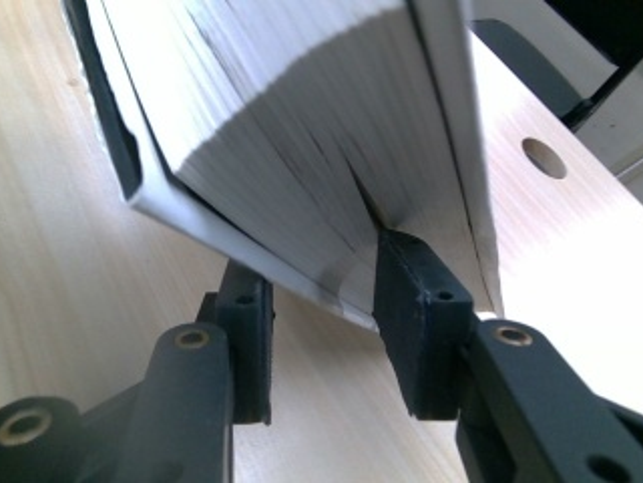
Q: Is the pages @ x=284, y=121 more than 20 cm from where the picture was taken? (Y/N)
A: N
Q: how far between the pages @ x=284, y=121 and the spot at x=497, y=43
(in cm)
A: 129.0 cm
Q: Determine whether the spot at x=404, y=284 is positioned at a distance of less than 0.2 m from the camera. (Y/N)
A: Y
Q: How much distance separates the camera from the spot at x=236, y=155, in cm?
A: 7.6 cm
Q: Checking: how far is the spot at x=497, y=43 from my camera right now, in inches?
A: 46.2 in
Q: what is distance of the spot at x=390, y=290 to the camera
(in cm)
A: 9.7 cm
